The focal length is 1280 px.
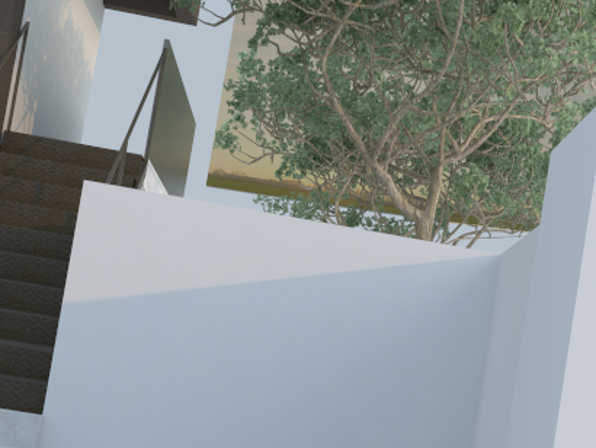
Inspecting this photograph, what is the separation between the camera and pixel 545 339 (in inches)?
188

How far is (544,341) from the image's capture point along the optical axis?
15.7 feet

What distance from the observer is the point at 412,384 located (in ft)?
27.2

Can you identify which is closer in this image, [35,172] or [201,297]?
[201,297]

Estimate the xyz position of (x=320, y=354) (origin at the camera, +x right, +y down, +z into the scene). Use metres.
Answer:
(0.14, 0.84, 8.32)

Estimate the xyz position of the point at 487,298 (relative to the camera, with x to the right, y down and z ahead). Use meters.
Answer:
(1.24, 0.49, 8.39)

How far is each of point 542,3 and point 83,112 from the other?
5.60 meters

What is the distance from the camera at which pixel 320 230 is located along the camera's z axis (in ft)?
27.7

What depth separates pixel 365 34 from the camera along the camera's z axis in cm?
1060

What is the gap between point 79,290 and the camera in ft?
27.5

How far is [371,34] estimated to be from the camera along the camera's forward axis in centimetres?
1113

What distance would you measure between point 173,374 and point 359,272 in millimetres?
1358

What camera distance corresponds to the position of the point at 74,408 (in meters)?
8.27

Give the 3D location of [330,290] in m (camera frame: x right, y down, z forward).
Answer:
(0.21, 0.43, 8.39)

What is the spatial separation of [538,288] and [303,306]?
339 cm

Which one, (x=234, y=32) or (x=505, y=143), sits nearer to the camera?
(x=505, y=143)

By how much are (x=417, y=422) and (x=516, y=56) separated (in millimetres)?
3014

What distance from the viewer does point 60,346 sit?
8324mm

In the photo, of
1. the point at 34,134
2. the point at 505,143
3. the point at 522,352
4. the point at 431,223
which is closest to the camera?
the point at 522,352

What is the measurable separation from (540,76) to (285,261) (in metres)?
3.04

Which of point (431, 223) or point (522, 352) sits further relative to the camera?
point (431, 223)

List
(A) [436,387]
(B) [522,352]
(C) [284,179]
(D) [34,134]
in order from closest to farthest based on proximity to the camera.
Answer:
1. (B) [522,352]
2. (A) [436,387]
3. (D) [34,134]
4. (C) [284,179]

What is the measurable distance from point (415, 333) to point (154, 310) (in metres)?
1.67
